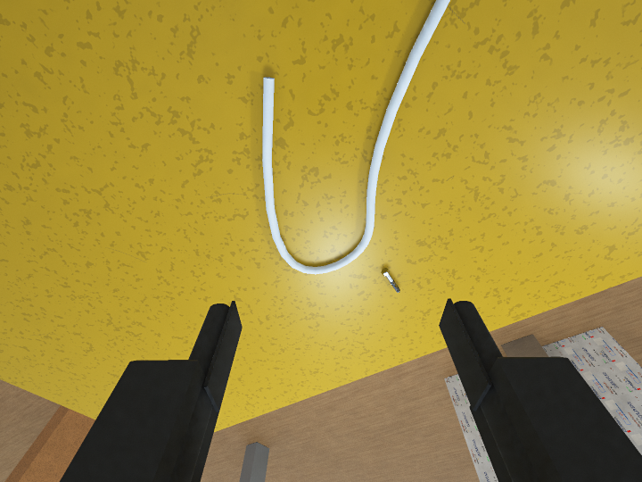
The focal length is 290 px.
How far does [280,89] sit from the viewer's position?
17.4cm

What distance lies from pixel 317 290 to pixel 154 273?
0.147 metres

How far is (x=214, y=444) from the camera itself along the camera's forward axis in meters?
2.108

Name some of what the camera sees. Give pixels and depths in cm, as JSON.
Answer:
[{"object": "bolt", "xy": [387, 273], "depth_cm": 24.6}]

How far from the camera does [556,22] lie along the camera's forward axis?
154mm

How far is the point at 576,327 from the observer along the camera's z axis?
51.98 inches

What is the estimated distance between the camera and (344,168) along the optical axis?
201mm

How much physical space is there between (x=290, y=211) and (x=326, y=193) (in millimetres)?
31

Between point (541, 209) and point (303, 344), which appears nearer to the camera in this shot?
point (541, 209)

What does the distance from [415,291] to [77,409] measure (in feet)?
1.594

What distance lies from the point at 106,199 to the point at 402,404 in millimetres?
1940

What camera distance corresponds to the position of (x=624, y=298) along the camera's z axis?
1214 millimetres

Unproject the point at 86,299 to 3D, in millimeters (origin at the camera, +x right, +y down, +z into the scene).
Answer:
(-226, 56, 280)

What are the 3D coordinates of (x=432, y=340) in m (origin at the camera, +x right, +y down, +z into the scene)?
(0.117, 0.104, 0.305)

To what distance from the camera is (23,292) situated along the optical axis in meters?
0.276

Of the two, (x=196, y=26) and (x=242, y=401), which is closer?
(x=196, y=26)

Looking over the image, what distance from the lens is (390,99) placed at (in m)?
0.173
